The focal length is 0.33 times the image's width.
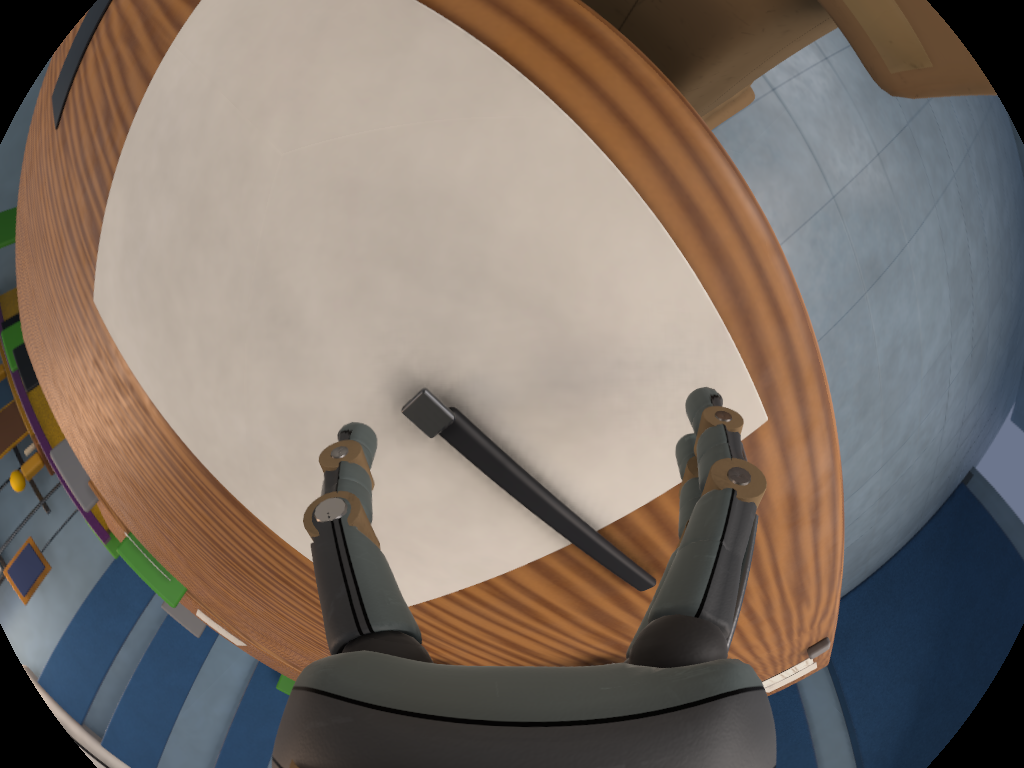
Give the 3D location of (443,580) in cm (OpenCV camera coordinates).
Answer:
(-5.2, 14.9, 22.5)

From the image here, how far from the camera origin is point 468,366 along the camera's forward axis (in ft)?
0.478

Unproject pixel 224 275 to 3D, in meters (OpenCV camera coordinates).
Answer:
(-0.156, -0.059, 0.132)

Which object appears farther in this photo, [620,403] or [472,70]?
[620,403]

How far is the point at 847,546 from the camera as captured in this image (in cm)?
140.3

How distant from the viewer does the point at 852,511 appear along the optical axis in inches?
48.67

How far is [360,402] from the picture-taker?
159mm

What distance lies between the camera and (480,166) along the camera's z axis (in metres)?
0.109

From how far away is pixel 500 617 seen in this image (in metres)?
0.254

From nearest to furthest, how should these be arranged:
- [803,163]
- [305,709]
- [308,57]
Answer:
[305,709] → [308,57] → [803,163]

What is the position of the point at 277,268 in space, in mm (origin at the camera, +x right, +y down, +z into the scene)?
(-112, -55, 130)

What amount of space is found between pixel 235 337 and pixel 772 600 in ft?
1.742

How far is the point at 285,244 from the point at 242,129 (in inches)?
2.91

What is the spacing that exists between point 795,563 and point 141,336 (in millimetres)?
608

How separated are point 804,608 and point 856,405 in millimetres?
1316

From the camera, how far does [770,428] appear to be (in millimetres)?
152

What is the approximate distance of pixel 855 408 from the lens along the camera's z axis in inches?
37.46

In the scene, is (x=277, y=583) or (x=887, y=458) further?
(x=887, y=458)

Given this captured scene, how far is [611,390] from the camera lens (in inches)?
5.74

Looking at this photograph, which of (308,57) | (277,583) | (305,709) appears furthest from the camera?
(277,583)

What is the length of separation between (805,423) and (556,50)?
0.747ft

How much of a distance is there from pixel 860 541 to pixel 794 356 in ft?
9.963

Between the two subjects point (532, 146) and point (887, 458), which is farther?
point (887, 458)
